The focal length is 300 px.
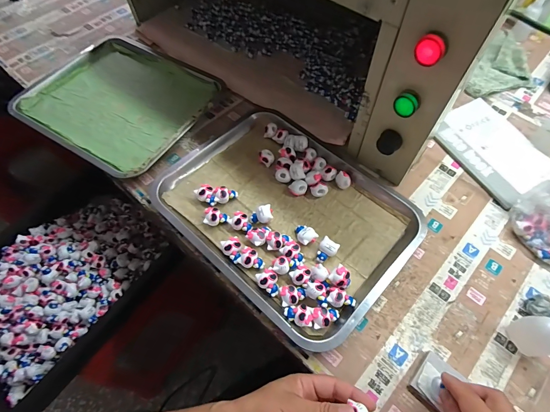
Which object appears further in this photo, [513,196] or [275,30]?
[275,30]

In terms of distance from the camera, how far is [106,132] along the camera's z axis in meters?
0.535

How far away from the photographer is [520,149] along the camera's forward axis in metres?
0.504

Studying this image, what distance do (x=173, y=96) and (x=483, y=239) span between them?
0.572m

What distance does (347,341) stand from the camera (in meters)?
0.357

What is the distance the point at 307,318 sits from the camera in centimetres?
35.3

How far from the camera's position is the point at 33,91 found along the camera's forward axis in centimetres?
60.4

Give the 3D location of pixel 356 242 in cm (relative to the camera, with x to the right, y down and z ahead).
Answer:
(11.7, 5.3, 42.4)

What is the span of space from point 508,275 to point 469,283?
6.1 centimetres

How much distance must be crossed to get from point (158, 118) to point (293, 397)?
50.3 cm

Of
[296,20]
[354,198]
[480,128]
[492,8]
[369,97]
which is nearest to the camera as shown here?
[492,8]

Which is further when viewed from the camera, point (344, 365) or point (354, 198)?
point (354, 198)

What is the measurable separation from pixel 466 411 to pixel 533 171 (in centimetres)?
41.2

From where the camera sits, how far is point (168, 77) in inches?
23.83

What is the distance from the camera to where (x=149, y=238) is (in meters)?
0.644

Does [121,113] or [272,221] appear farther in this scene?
[121,113]

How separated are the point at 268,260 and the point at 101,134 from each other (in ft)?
1.182

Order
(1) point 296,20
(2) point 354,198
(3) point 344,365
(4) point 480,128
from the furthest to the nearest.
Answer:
(1) point 296,20 > (4) point 480,128 > (2) point 354,198 > (3) point 344,365

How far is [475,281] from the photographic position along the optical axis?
1.299 ft

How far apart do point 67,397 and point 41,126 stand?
82.6 centimetres

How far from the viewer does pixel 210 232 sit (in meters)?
0.432

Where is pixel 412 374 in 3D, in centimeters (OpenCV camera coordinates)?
(16.4, 20.1, 33.6)

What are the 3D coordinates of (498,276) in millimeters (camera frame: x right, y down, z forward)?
(312, 99, 399)
